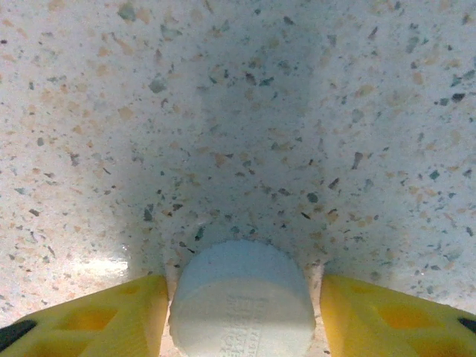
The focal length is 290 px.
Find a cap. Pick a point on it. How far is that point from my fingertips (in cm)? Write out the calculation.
Where the fingertips would meet: pixel (243, 289), depth ≈ 9.3 cm
Cap: pixel (242, 297), depth ≈ 7.6 cm
Forward = object depth − fingertip depth = 7.6 − 9.3 = -1.7 cm
Right of the fingertips ≈ -0.1 cm
Down from the fingertips ≈ -0.4 cm
Total distance = √(forward² + right² + down²) = √((-1.7)² + (-0.1)² + (-0.4)²) = 1.7 cm
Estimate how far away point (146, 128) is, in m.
0.08
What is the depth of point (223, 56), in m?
0.07
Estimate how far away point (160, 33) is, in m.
0.07
